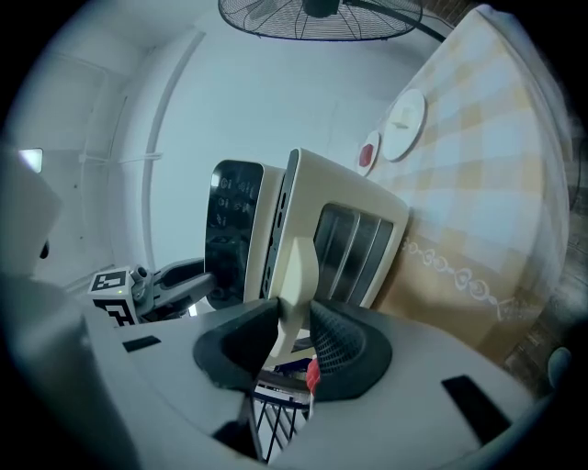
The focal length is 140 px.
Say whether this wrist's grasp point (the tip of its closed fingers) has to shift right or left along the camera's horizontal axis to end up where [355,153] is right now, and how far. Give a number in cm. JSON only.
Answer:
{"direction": "right", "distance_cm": 27.5}

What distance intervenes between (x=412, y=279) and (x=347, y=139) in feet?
2.019

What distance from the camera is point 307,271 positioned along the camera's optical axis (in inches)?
3.96

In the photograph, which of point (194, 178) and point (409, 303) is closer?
point (409, 303)

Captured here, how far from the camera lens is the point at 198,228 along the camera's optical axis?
0.741 metres

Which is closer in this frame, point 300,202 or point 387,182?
point 300,202

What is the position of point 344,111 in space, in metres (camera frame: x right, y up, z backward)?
(0.231, 0.549, -0.490)

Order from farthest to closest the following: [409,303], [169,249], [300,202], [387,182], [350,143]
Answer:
[169,249], [350,143], [387,182], [409,303], [300,202]

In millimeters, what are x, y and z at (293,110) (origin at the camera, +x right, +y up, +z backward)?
(-2, 567, -523)

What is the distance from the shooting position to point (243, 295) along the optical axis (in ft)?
0.627

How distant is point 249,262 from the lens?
178 mm

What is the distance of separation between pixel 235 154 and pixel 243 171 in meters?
0.599

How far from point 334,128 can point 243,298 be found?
0.699 meters

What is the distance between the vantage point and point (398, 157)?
202 mm

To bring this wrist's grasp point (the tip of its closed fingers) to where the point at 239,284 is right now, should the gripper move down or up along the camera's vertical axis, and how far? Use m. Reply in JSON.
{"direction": "down", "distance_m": 0.023}

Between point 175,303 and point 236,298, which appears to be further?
point 236,298

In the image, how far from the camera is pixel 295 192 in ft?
0.328

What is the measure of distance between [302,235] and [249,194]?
93 millimetres

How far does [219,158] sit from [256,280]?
2.361ft

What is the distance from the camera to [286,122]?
1.781ft

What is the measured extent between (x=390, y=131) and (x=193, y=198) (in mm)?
936

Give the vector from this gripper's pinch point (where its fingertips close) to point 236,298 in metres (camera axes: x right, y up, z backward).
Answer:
(-0.083, -0.052, -0.090)

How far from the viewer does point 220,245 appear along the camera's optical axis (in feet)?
0.600

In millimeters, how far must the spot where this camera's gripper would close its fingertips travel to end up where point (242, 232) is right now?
103

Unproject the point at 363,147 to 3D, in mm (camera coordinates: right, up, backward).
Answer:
(227, 279, -386)

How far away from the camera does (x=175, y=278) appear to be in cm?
18.9

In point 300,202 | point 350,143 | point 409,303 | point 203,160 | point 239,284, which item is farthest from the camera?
point 203,160
